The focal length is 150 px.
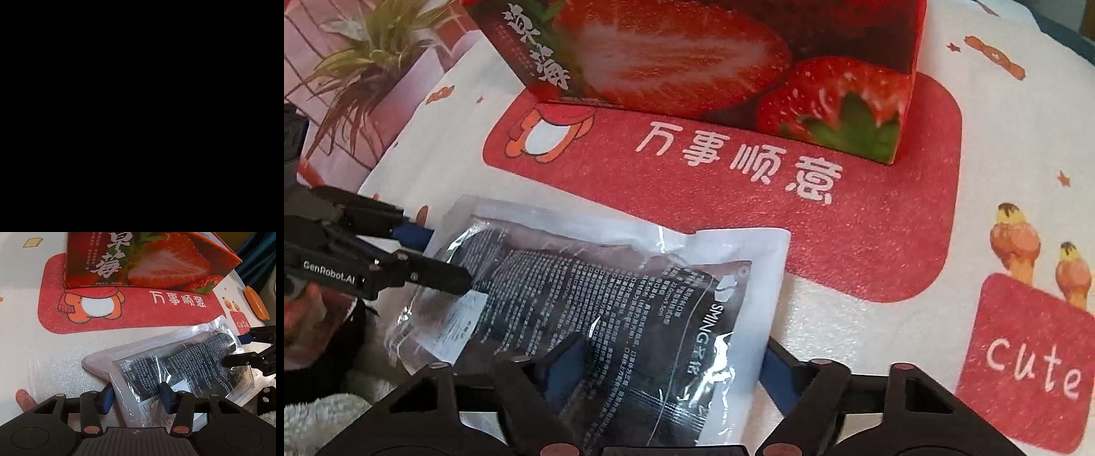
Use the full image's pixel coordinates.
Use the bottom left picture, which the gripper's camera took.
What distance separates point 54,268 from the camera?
0.686ft

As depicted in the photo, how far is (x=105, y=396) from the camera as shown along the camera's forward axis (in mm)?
115

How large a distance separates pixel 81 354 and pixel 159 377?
3.79 inches

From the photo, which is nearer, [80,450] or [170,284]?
[80,450]

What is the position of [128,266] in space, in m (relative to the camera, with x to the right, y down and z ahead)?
(-0.013, -0.112, 0.199)

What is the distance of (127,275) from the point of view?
21.6cm

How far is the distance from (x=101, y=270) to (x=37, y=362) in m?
0.146

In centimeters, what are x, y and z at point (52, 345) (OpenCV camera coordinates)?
(-10.4, 0.0, 16.4)

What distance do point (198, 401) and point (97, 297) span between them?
19.3 centimetres

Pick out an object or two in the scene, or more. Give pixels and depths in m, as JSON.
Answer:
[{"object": "pouch", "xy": [172, 367], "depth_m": 0.180}, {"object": "plastic packet", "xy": [182, 367], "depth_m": 0.183}]

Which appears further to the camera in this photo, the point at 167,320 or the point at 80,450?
the point at 167,320

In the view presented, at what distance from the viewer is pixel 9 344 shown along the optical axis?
0.141 metres

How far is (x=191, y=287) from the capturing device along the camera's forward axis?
0.289m

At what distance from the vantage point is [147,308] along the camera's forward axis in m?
0.241

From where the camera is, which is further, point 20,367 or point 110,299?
point 110,299

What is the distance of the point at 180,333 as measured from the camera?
22.6cm

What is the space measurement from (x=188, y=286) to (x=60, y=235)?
31.8 centimetres

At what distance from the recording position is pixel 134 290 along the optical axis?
0.248m
